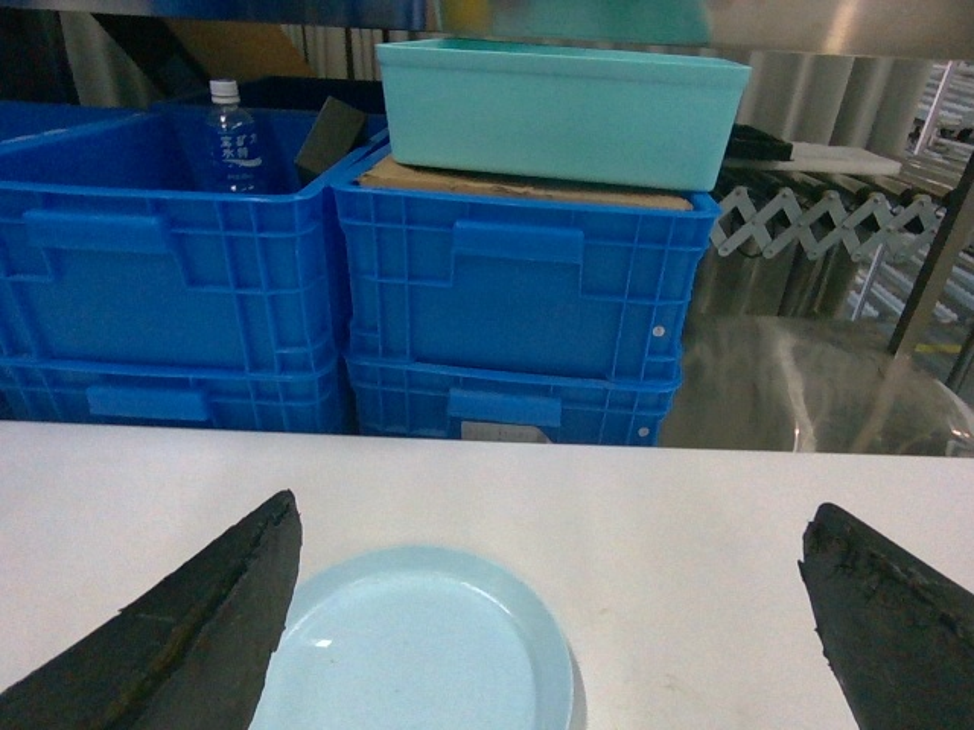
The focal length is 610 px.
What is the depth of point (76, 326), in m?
0.508
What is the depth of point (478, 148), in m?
0.542
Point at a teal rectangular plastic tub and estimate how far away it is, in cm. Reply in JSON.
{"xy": [624, 117], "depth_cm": 50.9}
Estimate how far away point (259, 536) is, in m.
0.084
